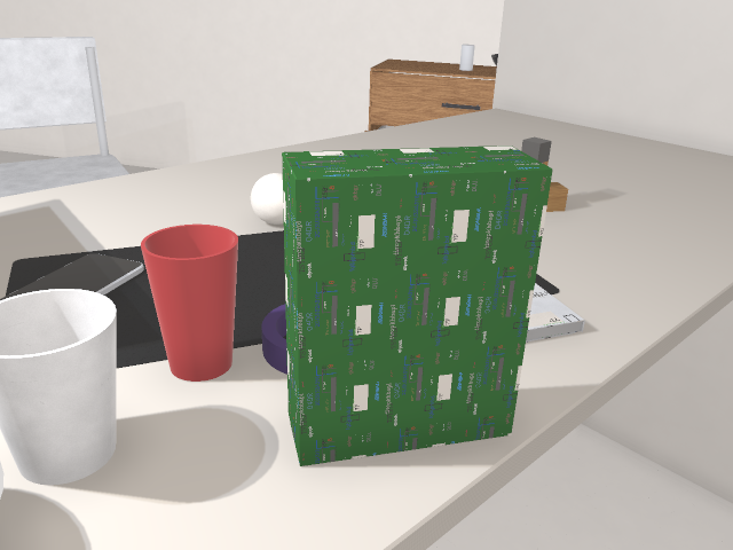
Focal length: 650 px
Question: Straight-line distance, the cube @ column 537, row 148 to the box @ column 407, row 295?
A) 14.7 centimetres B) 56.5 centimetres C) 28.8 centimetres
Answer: B) 56.5 centimetres

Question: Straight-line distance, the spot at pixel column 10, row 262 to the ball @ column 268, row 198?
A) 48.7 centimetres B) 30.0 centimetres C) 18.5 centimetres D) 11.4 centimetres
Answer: B) 30.0 centimetres

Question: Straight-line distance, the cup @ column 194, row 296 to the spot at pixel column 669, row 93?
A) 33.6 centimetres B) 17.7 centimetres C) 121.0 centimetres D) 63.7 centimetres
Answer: C) 121.0 centimetres

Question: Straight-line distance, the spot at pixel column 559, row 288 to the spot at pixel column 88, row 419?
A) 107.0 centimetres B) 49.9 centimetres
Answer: B) 49.9 centimetres

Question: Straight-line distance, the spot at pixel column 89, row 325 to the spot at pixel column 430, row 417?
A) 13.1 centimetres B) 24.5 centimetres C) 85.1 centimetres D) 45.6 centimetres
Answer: B) 24.5 centimetres

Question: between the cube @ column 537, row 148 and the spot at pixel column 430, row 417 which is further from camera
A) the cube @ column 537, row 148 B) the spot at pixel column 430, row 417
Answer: A) the cube @ column 537, row 148

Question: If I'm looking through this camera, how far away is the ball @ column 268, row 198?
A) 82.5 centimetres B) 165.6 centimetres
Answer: A) 82.5 centimetres

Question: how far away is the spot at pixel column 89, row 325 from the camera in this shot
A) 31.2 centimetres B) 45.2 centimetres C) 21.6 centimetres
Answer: B) 45.2 centimetres

